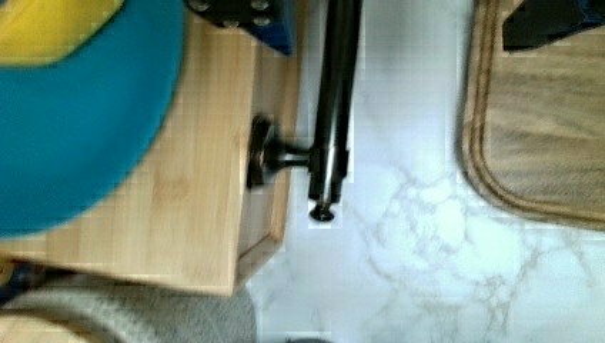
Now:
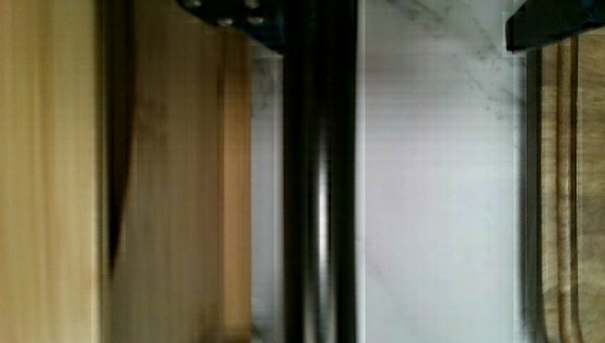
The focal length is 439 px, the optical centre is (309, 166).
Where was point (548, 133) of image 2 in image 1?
[478, 33]
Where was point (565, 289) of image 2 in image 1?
[477, 125]
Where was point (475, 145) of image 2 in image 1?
[438, 41]
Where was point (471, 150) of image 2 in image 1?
[435, 44]
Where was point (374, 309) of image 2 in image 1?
[367, 137]
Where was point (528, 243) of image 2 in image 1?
[461, 101]
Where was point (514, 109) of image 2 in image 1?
[463, 21]
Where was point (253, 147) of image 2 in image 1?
[306, 33]
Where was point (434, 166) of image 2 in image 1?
[413, 53]
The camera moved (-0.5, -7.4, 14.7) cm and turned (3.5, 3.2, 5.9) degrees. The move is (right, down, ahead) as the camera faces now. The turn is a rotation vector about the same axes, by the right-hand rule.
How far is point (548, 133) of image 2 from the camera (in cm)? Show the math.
Same point in image 1: (478, 33)
Lens distortion: small
With the camera's turn undone = (478, 33) rotated by (-3.5, -3.2, -5.9) degrees = (435, 49)
Shift in x = 435 - 548 = -113 px
Pixels from centre = 435 - 309 = 126 px
Depth = (focal length × move right - pixels from centre × move ahead) / shift = (439 × (-0.5) - 126 × 14.7) / (-113) = (-219.5 - 1852.2) / (-113) = -2071.7 / (-113) = 18.3 cm
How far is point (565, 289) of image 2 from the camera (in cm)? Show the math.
Same point in image 1: (477, 125)
Lens distortion: small
With the camera's turn undone = (477, 125) rotated by (-3.5, -3.2, -5.9) degrees = (445, 137)
Shift in y = 137 - 289 = -152 px
Pixels from centre = 137 - 166 = -29 px
Depth = (focal length × move down - pixels from centre × move ahead) / shift = (439 × (-7.4) - (-29) × 14.7) / (-152) = (-3248.6 - (-426.3)) / (-152) = -2822.3 / (-152) = 18.6 cm
